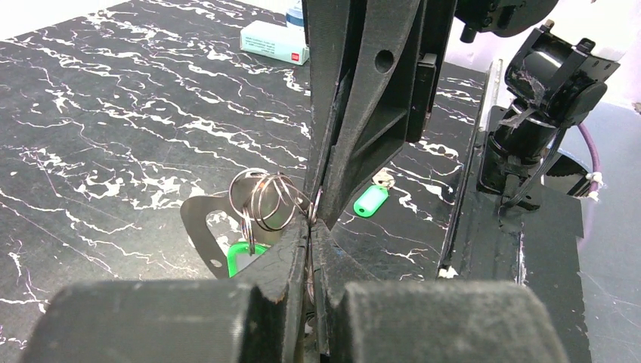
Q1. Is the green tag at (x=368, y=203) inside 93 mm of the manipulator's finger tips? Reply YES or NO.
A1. NO

